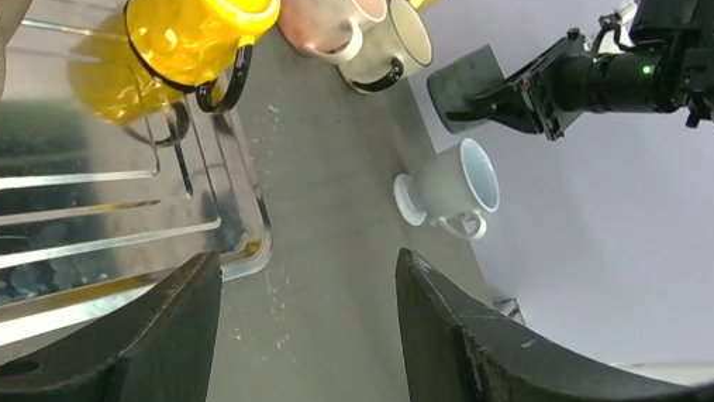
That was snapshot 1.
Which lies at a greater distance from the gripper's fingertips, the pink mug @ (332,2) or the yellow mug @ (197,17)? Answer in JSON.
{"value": "pink mug"}
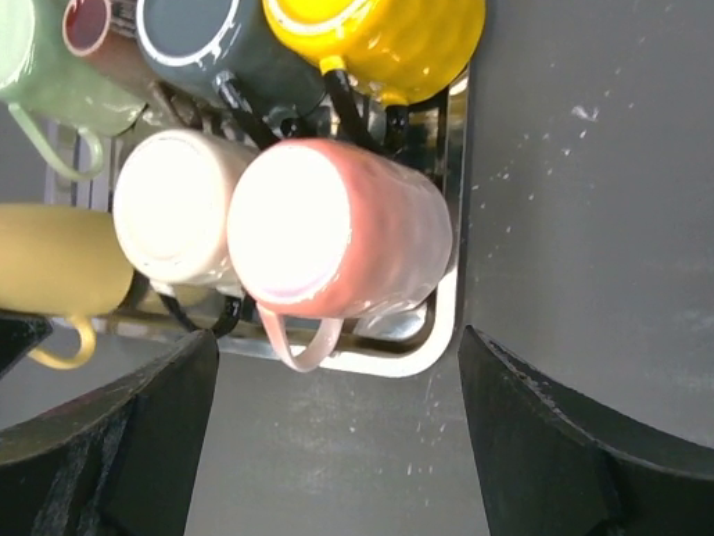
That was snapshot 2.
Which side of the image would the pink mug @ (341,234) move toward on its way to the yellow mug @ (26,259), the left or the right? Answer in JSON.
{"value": "left"}
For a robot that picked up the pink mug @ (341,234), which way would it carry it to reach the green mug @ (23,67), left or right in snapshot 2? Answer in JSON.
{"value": "left"}
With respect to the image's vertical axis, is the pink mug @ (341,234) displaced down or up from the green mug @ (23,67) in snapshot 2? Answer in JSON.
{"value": "down"}
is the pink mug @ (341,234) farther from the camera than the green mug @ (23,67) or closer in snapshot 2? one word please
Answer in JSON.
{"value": "closer"}
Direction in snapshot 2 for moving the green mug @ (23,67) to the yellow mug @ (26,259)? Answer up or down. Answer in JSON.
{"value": "down"}
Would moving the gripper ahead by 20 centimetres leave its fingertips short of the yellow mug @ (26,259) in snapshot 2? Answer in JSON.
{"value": false}
